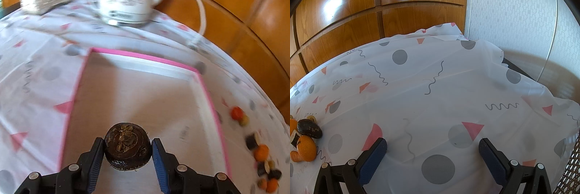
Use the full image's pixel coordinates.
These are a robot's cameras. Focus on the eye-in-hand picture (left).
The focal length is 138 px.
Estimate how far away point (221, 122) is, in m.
0.20
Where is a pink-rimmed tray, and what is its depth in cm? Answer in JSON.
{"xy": [139, 55], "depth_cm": 20.4}
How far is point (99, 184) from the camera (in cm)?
11.7
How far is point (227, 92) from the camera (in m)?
0.27
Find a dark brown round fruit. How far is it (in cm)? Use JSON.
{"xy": [127, 147], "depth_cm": 10.6}
